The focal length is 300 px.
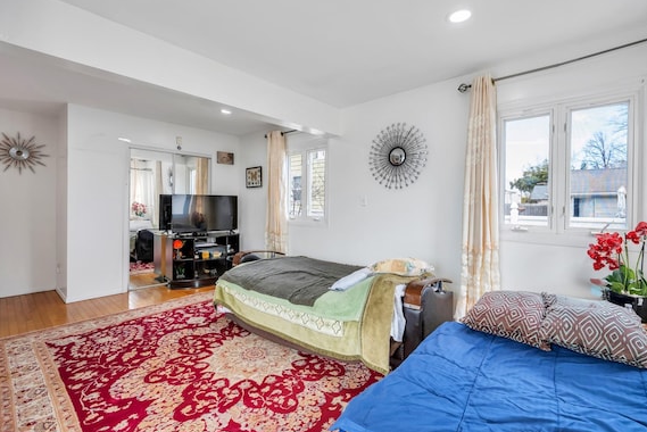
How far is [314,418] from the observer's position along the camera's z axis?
183 cm

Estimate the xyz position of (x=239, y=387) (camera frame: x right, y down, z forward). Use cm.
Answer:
(-57, 118, 215)

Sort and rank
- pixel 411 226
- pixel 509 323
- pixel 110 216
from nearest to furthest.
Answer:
1. pixel 509 323
2. pixel 411 226
3. pixel 110 216

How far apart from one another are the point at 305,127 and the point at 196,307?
2589 mm

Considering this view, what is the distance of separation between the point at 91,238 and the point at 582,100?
5712 mm

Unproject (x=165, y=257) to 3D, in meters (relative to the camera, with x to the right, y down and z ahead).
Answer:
(-2.47, 0.64, 4.91)

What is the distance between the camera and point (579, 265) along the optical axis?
94.0 inches

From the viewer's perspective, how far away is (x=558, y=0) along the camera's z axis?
188 centimetres

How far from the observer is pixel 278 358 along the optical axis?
255 cm

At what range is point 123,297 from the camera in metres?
4.34

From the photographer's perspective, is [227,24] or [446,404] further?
[227,24]

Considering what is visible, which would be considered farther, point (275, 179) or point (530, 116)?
point (275, 179)

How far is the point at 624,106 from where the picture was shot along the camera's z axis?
2.22 m

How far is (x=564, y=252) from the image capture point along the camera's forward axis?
2.46 metres

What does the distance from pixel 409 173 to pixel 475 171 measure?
0.79 metres

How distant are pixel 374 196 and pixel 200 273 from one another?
3.23m

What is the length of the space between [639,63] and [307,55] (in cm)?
257

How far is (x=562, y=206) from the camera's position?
248cm

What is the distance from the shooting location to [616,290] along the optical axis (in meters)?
1.92

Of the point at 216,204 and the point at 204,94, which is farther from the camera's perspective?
the point at 216,204

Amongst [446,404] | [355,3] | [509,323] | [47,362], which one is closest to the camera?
[446,404]

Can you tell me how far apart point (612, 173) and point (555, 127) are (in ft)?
1.82

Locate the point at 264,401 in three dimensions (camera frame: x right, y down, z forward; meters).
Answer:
(-0.37, 1.19, 1.99)
